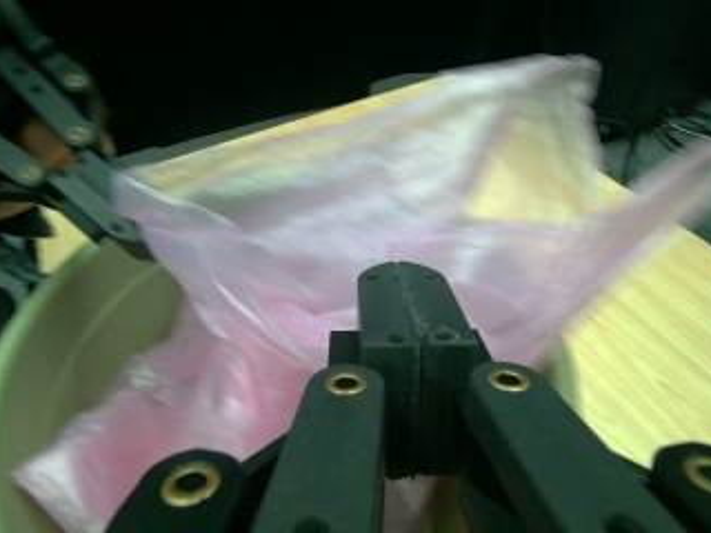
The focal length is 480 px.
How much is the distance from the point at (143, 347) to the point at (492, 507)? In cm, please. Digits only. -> 22.3
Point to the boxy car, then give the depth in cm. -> no boxy car in view
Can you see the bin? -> yes
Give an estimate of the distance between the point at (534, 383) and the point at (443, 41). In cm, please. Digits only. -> 182.7
